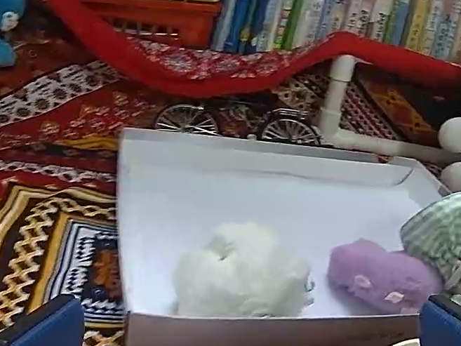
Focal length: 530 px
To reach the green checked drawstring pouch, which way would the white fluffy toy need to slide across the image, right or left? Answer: right
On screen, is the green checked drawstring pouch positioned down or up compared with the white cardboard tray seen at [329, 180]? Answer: down
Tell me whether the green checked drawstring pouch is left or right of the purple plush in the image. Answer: right
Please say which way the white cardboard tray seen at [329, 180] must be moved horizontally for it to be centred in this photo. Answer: left
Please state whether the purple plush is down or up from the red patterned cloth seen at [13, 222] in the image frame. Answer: down
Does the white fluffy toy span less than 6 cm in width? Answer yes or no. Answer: no
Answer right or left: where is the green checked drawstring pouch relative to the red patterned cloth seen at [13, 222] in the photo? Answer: right
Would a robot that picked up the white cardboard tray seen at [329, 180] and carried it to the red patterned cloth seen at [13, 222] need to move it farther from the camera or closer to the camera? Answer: closer
